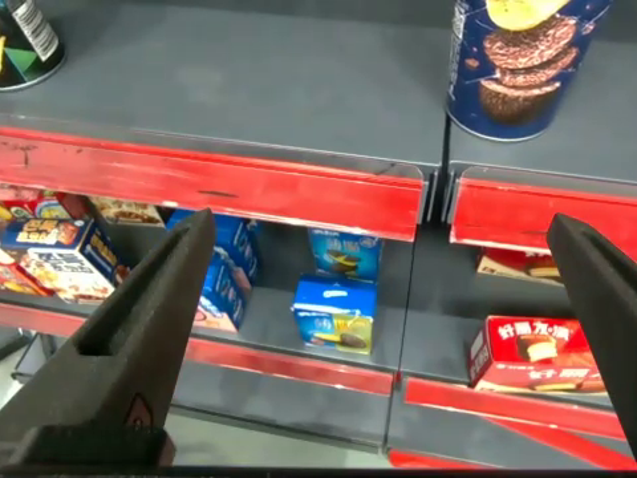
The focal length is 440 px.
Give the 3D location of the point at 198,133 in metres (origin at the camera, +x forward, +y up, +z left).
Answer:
(0.282, 0.068, 0.076)

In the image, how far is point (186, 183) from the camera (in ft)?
0.948

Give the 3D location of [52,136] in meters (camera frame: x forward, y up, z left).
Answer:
(0.295, 0.067, 0.173)

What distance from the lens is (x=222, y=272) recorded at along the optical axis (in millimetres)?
577

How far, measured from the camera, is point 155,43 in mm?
337

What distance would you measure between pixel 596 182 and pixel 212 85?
253 millimetres

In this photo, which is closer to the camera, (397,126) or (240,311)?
(397,126)

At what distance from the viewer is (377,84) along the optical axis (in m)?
0.288

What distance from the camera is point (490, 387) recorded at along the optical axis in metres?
0.536

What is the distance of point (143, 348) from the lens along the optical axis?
8.3 centimetres

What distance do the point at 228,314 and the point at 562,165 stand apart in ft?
1.563

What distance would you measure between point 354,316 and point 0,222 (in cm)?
57.3

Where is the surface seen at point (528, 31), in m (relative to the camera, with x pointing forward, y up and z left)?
(0.193, 0.097, -0.099)

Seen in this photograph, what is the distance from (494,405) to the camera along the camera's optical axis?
561mm

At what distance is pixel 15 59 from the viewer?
30.6cm

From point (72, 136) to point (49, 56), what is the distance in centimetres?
7.5

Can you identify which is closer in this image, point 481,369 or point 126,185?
point 126,185

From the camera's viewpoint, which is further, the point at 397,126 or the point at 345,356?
the point at 345,356

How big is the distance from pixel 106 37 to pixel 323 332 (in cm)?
39.4

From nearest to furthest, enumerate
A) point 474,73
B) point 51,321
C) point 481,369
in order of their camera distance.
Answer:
1. point 474,73
2. point 481,369
3. point 51,321

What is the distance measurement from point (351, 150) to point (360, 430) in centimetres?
75.9

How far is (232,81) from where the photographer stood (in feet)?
1.002

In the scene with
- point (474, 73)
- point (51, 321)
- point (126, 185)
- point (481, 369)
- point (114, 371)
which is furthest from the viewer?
point (51, 321)
